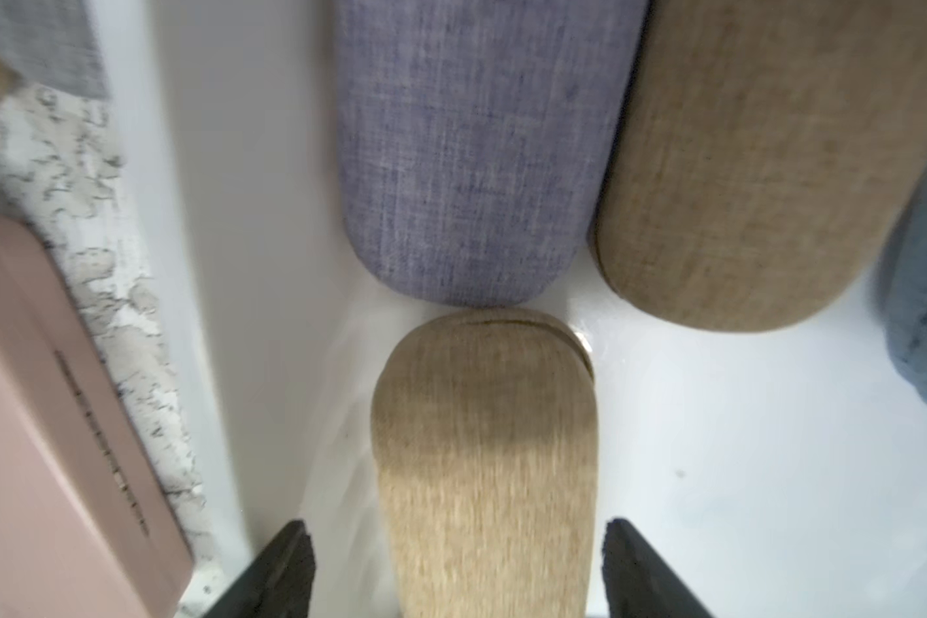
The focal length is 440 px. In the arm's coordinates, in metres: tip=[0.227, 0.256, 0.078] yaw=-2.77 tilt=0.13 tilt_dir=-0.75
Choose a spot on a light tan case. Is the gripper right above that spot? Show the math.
Light tan case: at (484, 499)
Spot straight below the gripper: (468, 476)
Offset right in the image: about 0.004 m
Offset up in the image: about -0.007 m
Image right, in the arm's axes = (cos(yaw), sin(yaw)) = (cos(-2.77), sin(-2.77)) = (-0.932, -0.363)
Image up, in the arm's axes = (-sin(yaw), cos(yaw)) = (0.363, -0.932)
Move = offset right * image right + offset up * image up = 0.004 * (-0.932, -0.363) + (-0.007) * (0.363, -0.932) = (-0.006, 0.005) m
Target = tip + move = (0.227, 0.256) + (-0.006, 0.005) = (0.221, 0.261) m
Distance to move = sqrt((-0.006)^2 + 0.005^2) = 0.008 m
Lined up (within 0.02 m)? 0.008 < 0.02, so yes
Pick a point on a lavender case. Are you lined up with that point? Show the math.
Lavender case: at (478, 112)
Spot straight below the gripper: (468, 476)
Offset right in the image: about 0.000 m
Offset up in the image: about 0.084 m
Image right, in the arm's axes = (cos(yaw), sin(yaw)) = (cos(-2.77), sin(-2.77)) = (-0.932, -0.363)
Image up, in the arm's axes = (-sin(yaw), cos(yaw)) = (0.363, -0.932)
Move = offset right * image right + offset up * image up = 0.000 * (-0.932, -0.363) + 0.084 * (0.363, -0.932) = (0.030, -0.078) m
Target = tip + move = (0.227, 0.256) + (0.030, -0.078) = (0.257, 0.178) m
Distance to move = sqrt(0.030^2 + (-0.078)^2) = 0.084 m
Lined up (within 0.02 m)? 0.084 >= 0.02, so no
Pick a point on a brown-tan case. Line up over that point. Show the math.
Brown-tan case: at (797, 125)
Spot straight below the gripper: (468, 476)
Offset right in the image: about 0.062 m
Offset up in the image: about 0.082 m
Image right, in the arm's axes = (cos(yaw), sin(yaw)) = (cos(-2.77), sin(-2.77)) = (-0.932, -0.363)
Image up, in the arm's axes = (-sin(yaw), cos(yaw)) = (0.363, -0.932)
Move = offset right * image right + offset up * image up = 0.062 * (-0.932, -0.363) + 0.082 * (0.363, -0.932) = (-0.028, -0.099) m
Target = tip + move = (0.227, 0.256) + (-0.028, -0.099) = (0.199, 0.157) m
Distance to move = sqrt((-0.028)^2 + (-0.099)^2) = 0.103 m
Lined up already (within 0.02 m)? 0.103 >= 0.02, so no
